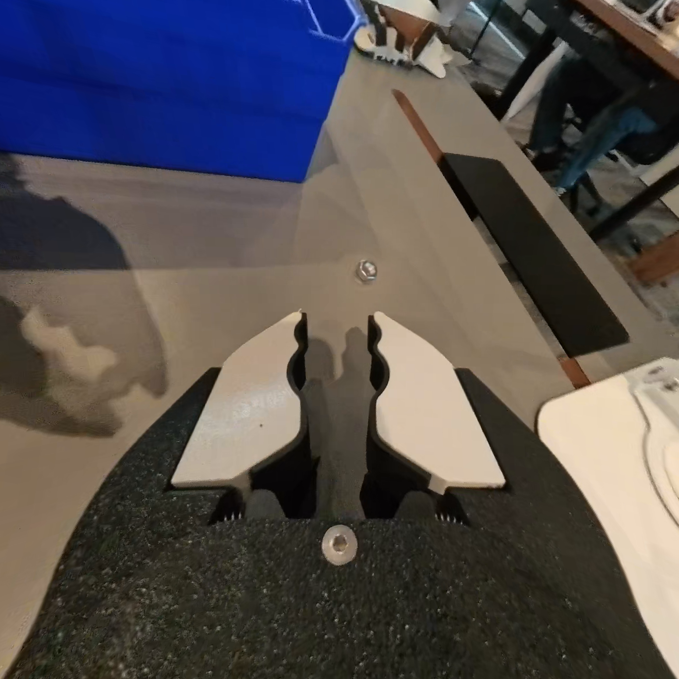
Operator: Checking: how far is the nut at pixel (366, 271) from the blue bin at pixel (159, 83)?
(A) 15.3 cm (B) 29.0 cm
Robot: A
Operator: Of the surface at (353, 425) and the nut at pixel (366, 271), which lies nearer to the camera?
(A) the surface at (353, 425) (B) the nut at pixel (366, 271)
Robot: A
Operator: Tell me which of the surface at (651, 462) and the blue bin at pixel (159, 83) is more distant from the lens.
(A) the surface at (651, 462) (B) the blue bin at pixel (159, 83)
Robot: A
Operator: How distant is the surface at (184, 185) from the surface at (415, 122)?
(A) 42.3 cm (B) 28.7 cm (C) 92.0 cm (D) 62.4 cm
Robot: B
